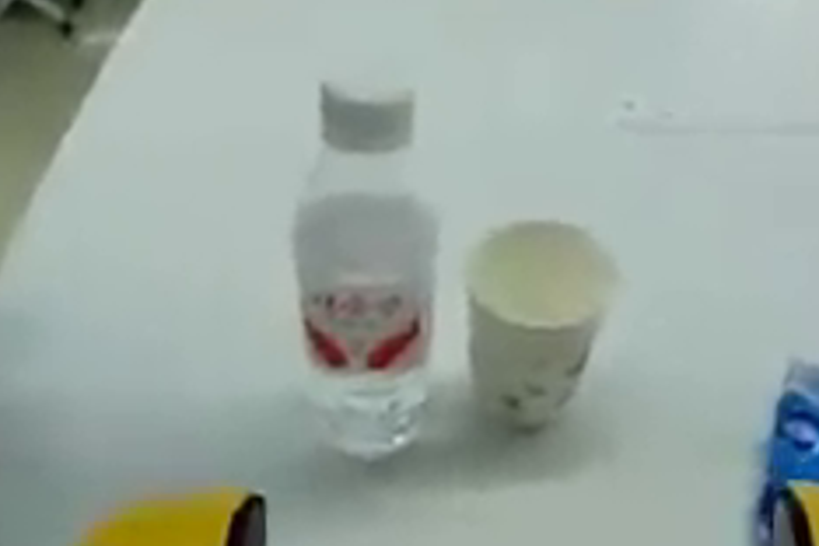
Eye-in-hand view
If someone meant to list the paper cup at pixel (544, 281) and the bottle at pixel (365, 232) from right to left but mistakenly went left to right, which would they name first, the paper cup at pixel (544, 281) or the bottle at pixel (365, 232)? Answer in JSON.
Answer:
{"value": "the bottle"}
Is the paper cup at pixel (544, 281) lost if only the left half of the frame is kept? Answer in JSON.
Answer:
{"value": "yes"}
